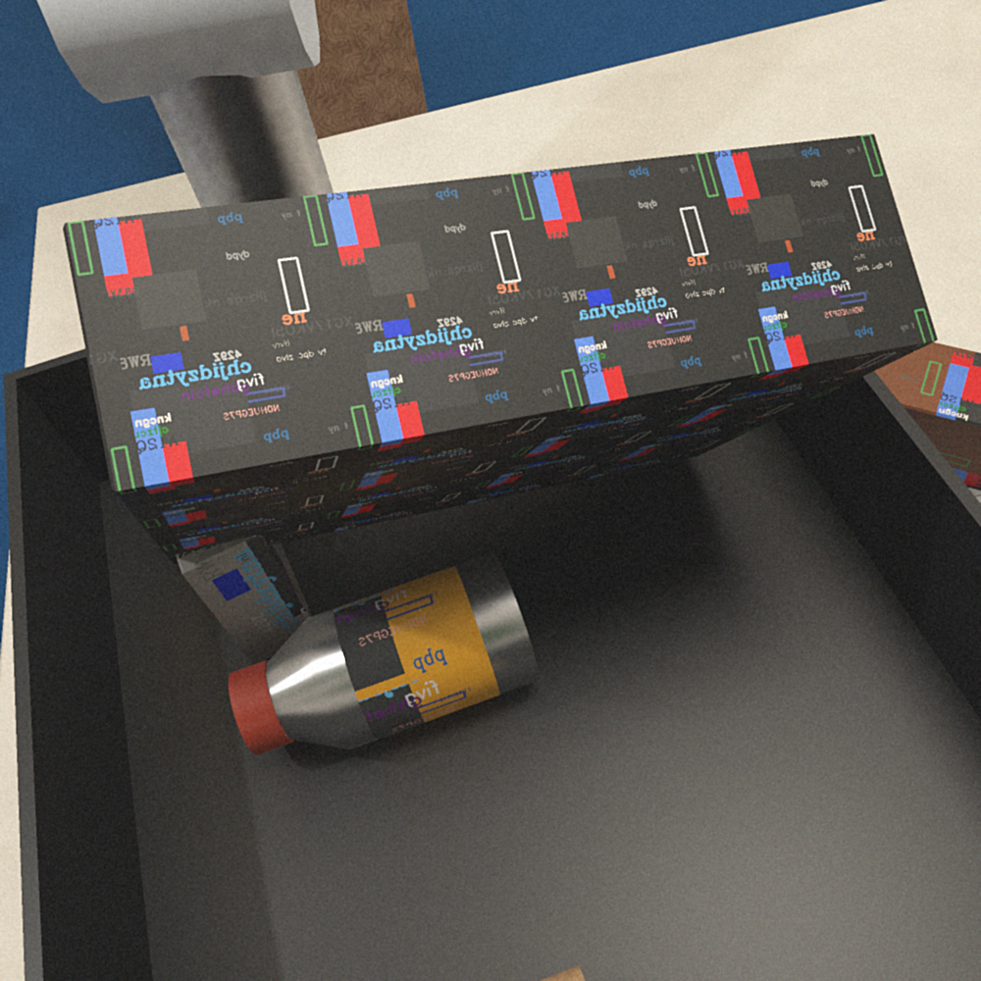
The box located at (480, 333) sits 224mm from the camera.
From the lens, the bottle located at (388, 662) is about 312mm away.
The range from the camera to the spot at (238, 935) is 313mm.
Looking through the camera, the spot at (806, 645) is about 347mm away.
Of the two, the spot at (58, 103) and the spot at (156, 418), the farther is the spot at (58, 103).
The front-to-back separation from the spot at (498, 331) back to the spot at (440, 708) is 98mm.
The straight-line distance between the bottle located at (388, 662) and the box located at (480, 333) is 133mm.
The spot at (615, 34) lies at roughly 2228mm from the camera.
